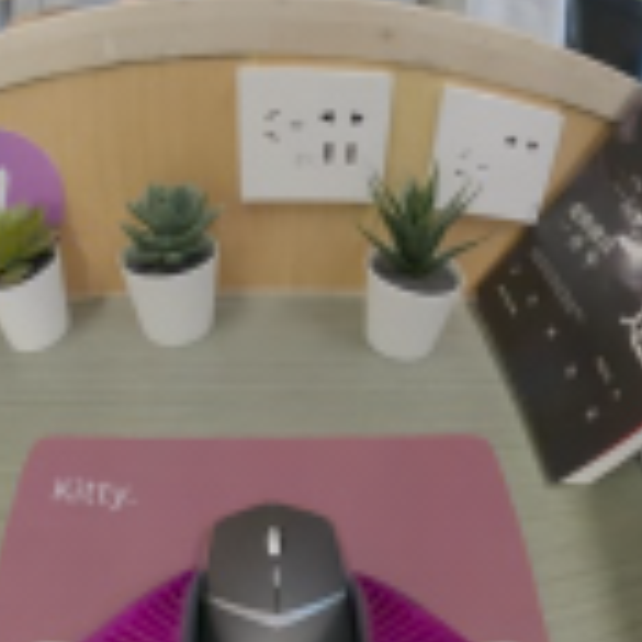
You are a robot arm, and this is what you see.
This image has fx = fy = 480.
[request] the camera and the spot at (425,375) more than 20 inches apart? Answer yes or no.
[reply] no
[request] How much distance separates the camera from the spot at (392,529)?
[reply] about 8 inches
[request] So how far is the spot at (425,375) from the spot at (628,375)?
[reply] about 5 inches
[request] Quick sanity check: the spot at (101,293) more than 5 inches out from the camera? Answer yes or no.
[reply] yes
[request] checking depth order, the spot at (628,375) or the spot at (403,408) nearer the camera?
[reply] the spot at (628,375)
